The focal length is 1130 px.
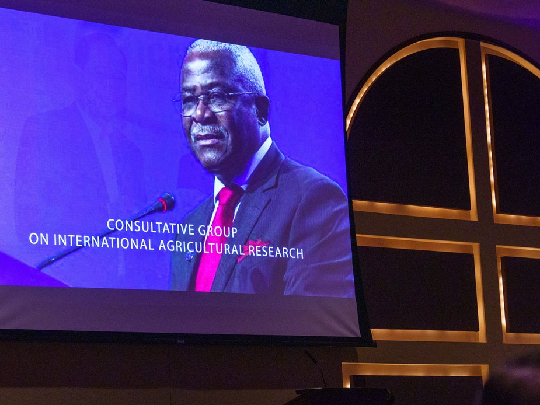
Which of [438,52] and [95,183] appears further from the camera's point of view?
[438,52]

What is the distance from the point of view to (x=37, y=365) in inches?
283

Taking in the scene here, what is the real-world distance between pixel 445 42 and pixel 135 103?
10.1 ft

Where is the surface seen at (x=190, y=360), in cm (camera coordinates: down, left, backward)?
(110, 56, -781)

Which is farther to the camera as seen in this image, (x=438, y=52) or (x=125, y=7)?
(x=438, y=52)

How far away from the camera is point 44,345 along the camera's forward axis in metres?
7.24

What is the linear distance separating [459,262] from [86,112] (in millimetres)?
3402

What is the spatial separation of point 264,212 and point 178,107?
3.09ft

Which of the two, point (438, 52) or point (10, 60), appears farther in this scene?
point (438, 52)

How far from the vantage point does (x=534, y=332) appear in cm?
944

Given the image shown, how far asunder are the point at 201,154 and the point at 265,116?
0.60 meters

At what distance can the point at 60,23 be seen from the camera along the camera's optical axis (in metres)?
7.53

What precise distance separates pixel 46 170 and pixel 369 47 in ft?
10.1

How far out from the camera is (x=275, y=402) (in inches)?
320

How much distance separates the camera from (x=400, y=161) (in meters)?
9.07

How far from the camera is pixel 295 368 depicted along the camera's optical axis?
827cm

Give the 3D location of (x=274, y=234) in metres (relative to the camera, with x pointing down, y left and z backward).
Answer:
(0.23, -0.03, -8.00)

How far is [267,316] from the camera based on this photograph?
7939mm

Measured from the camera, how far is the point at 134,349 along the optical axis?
25.0ft

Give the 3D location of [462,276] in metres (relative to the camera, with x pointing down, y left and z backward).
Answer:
(0.60, -1.56, -9.19)

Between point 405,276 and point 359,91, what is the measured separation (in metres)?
1.49
